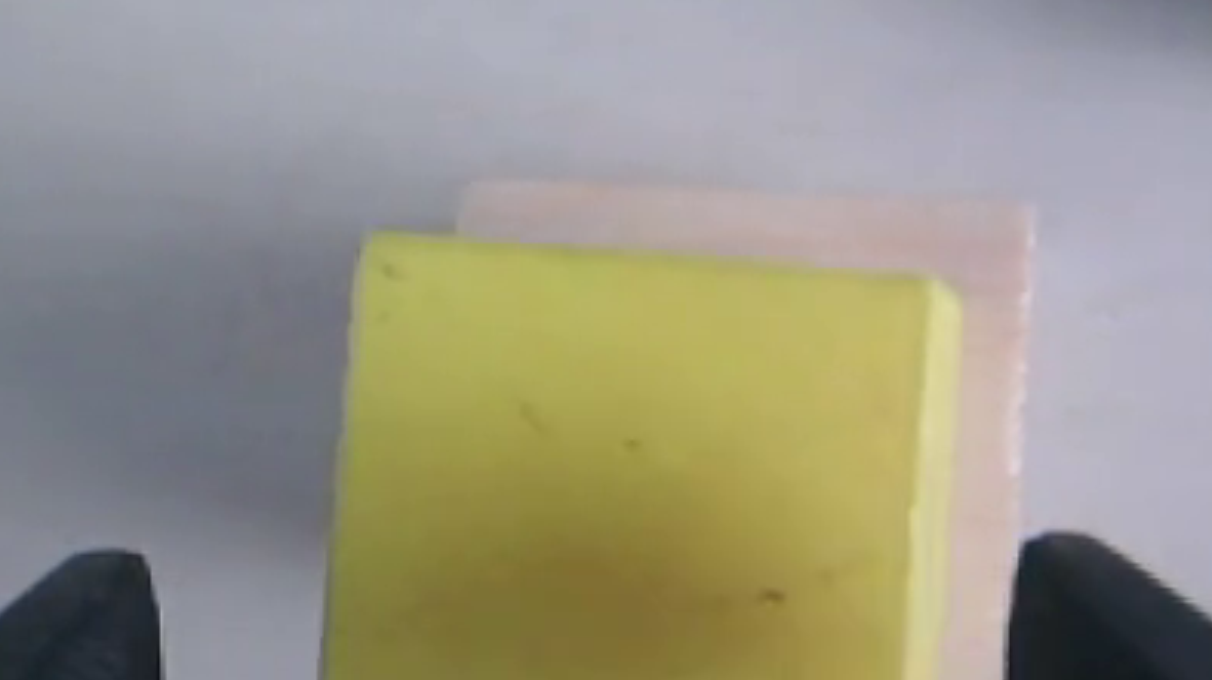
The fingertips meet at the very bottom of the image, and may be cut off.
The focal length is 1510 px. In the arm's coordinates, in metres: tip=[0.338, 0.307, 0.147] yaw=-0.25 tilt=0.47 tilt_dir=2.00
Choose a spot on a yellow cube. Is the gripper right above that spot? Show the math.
Yellow cube: at (647, 484)
Spot straight below the gripper: (662, 580)
Gap right in the picture ≈ -0.002 m
Gap up in the picture ≈ 0.009 m
Picture right, in the arm's axes = (cos(yaw), sin(yaw)) = (cos(-0.25), sin(-0.25)) = (0.969, -0.247)
Picture up, in the arm's axes = (-sin(yaw), cos(yaw)) = (0.247, 0.969)
Move = gap right × picture right + gap up × picture up = -0.002 × (0.969, -0.247) + 0.009 × (0.247, 0.969) = (0.000, 0.009) m
Goal = tip + move = (0.338, 0.307) + (0.000, 0.009) = (0.338, 0.316) m
Length of the move = √(0.000² + 0.009²) = 0.009 m
Lined up (within 0.02 m)? 0.009 < 0.02, so yes
